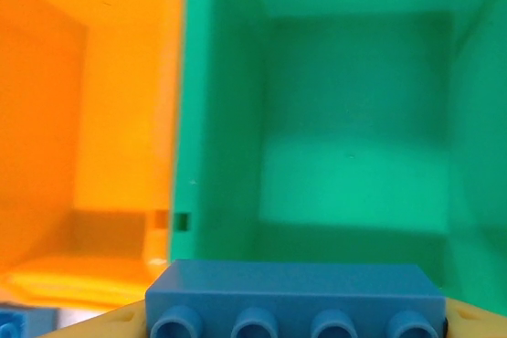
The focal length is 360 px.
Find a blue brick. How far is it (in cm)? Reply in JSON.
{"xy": [292, 302], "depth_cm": 7.0}
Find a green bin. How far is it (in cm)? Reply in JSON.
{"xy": [356, 170], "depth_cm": 19.3}
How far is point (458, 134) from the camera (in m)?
0.174
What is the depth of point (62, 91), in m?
0.216
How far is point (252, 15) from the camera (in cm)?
17.8
